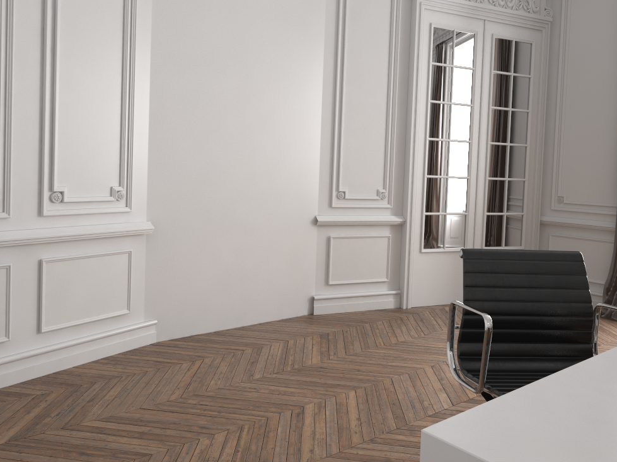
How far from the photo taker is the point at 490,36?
5033 mm

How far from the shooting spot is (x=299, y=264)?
4.52 meters

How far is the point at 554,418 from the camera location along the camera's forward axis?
107 centimetres

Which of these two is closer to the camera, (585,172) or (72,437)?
(72,437)

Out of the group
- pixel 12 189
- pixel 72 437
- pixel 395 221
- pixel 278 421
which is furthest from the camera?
pixel 395 221

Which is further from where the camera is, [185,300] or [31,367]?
[185,300]

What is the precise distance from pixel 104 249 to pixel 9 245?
1.90 feet

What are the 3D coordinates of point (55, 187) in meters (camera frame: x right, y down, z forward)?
(-1.40, -0.24, 3.10)

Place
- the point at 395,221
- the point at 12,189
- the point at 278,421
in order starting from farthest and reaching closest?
the point at 395,221
the point at 12,189
the point at 278,421

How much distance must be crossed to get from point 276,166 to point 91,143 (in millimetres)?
1444

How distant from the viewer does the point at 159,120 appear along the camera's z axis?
3624 mm

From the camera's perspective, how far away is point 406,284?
4946 millimetres

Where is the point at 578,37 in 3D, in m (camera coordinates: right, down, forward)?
(2.58, -1.85, 5.17)

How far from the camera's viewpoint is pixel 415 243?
4.96 m

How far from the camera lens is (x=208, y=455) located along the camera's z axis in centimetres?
238

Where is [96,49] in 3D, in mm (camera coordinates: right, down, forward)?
(-1246, -1068, 3217)

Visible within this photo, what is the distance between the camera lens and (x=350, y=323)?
14.5 ft

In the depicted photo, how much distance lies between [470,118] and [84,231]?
11.4 ft

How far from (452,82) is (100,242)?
328 cm

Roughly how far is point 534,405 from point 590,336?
1.14 metres

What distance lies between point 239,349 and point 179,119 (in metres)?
1.58

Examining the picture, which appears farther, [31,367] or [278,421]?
[31,367]

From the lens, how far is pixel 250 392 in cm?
303
